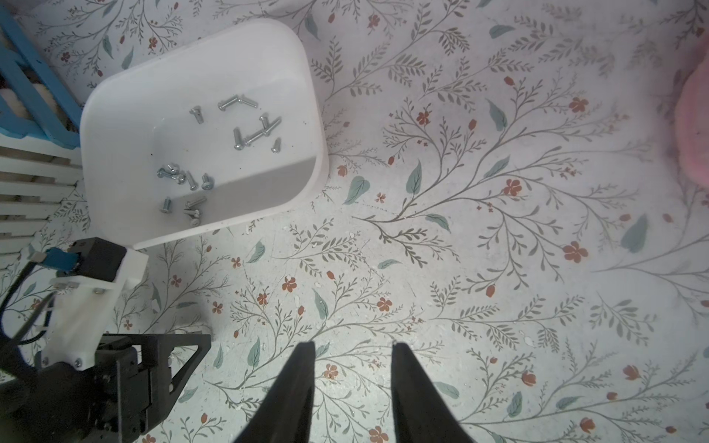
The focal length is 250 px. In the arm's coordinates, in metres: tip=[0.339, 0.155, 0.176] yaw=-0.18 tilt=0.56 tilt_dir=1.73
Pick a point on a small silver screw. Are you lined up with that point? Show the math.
Small silver screw: pixel (208, 182)
Going straight down, the gripper lands at: (384, 279)
Gap right in the picture ~ -0.205 m
Gap up in the picture ~ 0.099 m
Picture right, in the arm's axes = (cos(yaw), sin(yaw)) = (cos(-0.18), sin(-0.18)) = (0.984, -0.179)
Picture up, in the arm's axes = (-sin(yaw), cos(yaw)) = (0.179, 0.984)
Move = gap right * picture right + gap up * picture up = -0.205 * (0.984, -0.179) + 0.099 * (0.179, 0.984) = (-0.184, 0.134) m
New position = tip + move = (0.339, 0.155) + (-0.184, 0.134) = (0.155, 0.289) m
Length of the move = sqrt((-0.184)**2 + 0.134**2) = 0.228 m
Lined up (within 0.02 m)? 0.228 >= 0.02, so no
